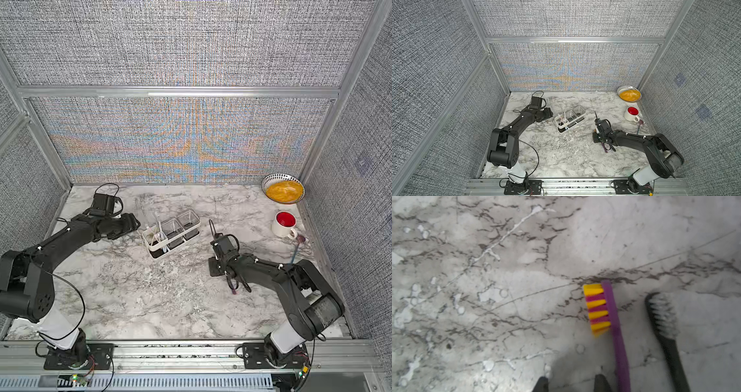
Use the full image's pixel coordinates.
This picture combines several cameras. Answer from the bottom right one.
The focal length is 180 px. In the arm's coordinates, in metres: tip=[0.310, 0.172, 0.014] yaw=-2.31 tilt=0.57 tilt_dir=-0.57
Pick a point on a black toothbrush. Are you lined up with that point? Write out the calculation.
Black toothbrush: at (672, 351)
Where the gripper would land: (572, 386)
Offset right in the picture ≈ 0.051 m
Offset up in the picture ≈ 0.020 m
Picture right, in the arm's axes = (cos(yaw), sin(yaw)) = (cos(-2.31), sin(-2.31)) = (-0.674, -0.739)
Picture up, in the arm's axes = (-sin(yaw), cos(yaw)) = (0.739, -0.674)
Move = offset right * picture right + offset up * picture up = 0.051 * (-0.674, -0.739) + 0.020 * (0.739, -0.674) = (-0.020, -0.051) m
Target = tip + move = (0.310, 0.172) + (-0.020, -0.051) = (0.290, 0.121) m
Length of the move = sqrt((-0.020)^2 + (-0.051)^2) = 0.055 m
Lined up (within 0.02 m)? 0.055 >= 0.02, so no
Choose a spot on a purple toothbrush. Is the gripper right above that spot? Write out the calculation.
Purple toothbrush: at (617, 330)
Where the gripper would land: (572, 386)
Offset right in the picture ≈ 0.023 m
Offset up in the picture ≈ 0.029 m
Picture right, in the arm's axes = (cos(yaw), sin(yaw)) = (cos(-2.31), sin(-2.31)) = (-0.674, -0.739)
Picture up, in the arm's axes = (-sin(yaw), cos(yaw)) = (0.739, -0.674)
Move = offset right * picture right + offset up * picture up = 0.023 * (-0.674, -0.739) + 0.029 * (0.739, -0.674) = (0.006, -0.037) m
Target = tip + move = (0.310, 0.172) + (0.006, -0.037) = (0.316, 0.135) m
Length of the move = sqrt(0.006^2 + (-0.037)^2) = 0.037 m
Lined up (within 0.02 m)? 0.037 >= 0.02, so no
